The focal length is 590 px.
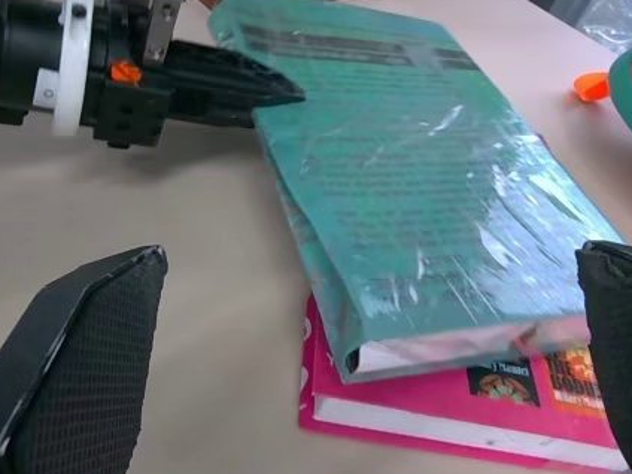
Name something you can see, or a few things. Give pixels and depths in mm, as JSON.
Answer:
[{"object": "book", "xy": [428, 193], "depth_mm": 275}]

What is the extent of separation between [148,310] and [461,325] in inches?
6.06

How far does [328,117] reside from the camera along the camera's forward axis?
0.988ft

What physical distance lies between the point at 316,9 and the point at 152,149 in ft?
0.487

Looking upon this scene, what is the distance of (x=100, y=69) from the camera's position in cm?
24.1

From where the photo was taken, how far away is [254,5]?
1.172ft

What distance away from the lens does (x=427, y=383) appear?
0.234 meters

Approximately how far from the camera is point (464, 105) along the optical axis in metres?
0.347

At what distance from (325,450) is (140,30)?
19.0cm

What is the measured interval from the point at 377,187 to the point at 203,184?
95 mm

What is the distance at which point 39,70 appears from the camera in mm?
235

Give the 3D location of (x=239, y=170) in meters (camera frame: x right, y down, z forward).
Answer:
(-0.042, -0.037, 0.322)

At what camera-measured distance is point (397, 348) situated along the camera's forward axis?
21.4cm

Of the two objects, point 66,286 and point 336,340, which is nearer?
point 66,286

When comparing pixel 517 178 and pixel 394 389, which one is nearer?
pixel 394 389

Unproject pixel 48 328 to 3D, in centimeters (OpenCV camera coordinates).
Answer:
(-3.1, 1.1, 6.9)

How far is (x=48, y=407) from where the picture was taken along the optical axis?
62 mm

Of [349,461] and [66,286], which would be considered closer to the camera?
[66,286]
